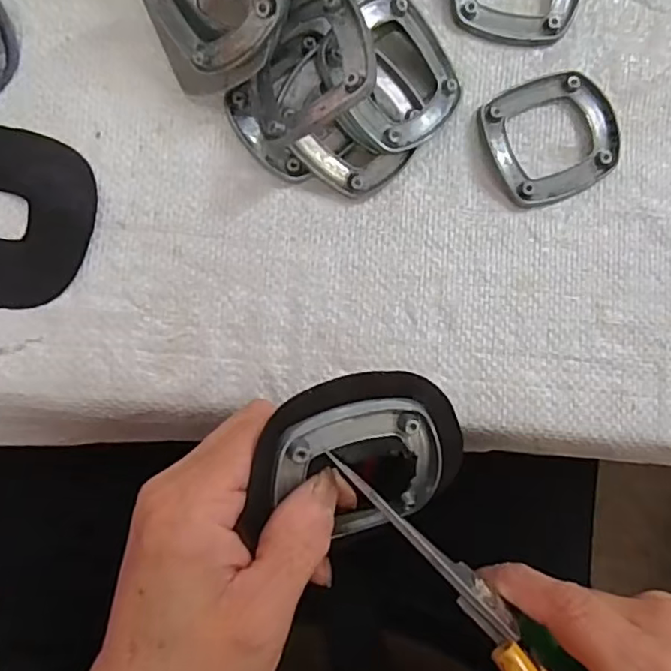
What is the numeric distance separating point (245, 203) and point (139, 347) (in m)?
0.078

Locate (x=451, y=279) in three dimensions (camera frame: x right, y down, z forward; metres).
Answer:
(0.053, -0.026, 0.269)

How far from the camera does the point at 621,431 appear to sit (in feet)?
0.900

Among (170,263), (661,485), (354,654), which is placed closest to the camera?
(170,263)

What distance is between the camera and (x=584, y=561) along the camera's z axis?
40.4 cm

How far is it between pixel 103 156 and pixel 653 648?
0.284 m

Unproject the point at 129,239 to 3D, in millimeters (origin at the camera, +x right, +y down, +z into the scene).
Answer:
(-90, -43, 259)

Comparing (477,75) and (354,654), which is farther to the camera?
(354,654)

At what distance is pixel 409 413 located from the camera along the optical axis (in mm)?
210

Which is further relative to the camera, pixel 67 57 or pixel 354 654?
pixel 354 654

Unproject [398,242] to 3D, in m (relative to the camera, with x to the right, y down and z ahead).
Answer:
(0.029, -0.043, 0.268)

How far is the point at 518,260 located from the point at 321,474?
13.8 cm

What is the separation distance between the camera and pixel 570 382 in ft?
0.891

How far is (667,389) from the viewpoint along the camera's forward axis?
0.899 feet

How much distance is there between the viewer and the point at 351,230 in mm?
267

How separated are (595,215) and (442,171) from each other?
0.248 ft

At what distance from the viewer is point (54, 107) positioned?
0.260 m

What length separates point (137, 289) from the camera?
0.259 metres

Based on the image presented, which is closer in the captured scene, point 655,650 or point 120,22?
point 655,650

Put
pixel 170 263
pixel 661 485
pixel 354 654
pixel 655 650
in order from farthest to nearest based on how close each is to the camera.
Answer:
pixel 661 485 > pixel 354 654 > pixel 170 263 > pixel 655 650

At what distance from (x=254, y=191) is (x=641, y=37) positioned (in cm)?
20.1

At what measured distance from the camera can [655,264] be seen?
0.276m

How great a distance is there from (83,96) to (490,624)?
270 mm
